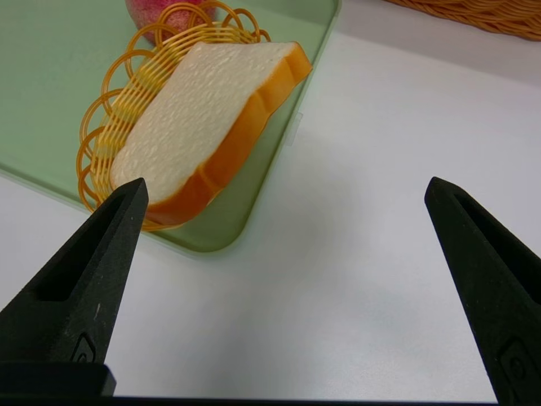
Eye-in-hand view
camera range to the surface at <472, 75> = 30.4 cm
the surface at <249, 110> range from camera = 21.0 cm
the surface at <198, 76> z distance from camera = 24.9 cm
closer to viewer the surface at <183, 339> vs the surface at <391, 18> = The surface at <183, 339>
